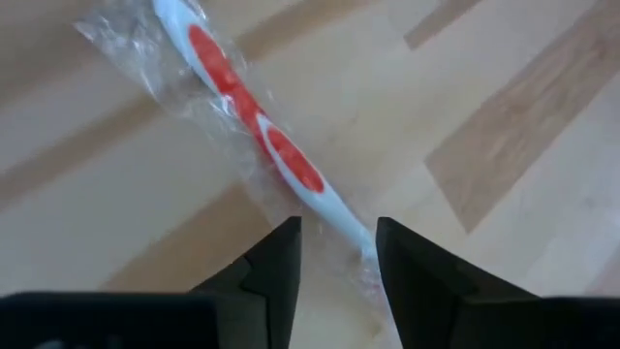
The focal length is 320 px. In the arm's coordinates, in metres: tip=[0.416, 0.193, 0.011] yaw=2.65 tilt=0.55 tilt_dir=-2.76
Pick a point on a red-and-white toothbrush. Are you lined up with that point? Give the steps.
Red-and-white toothbrush: at (199, 48)
Spot straight below the gripper: (323, 225)
Error right in the image ≈ -0.048 m
Error up in the image ≈ 0.062 m
Image right, in the arm's axes = (cos(yaw), sin(yaw)) = (cos(2.65), sin(2.65)) = (-0.882, 0.472)
Image up, in the arm's axes = (-sin(yaw), cos(yaw)) = (-0.472, -0.882)
Move = error right × image right + error up × image up = -0.048 × (-0.882, 0.472) + 0.062 × (-0.472, -0.882) = (0.013, -0.077) m
Target = tip + move = (0.416, 0.193) + (0.013, -0.077) = (0.429, 0.116) m
Length of the move = √(0.013² + (-0.077)²) = 0.078 m
Lined up (within 0.02 m)? 0.078 ≥ 0.02, so no
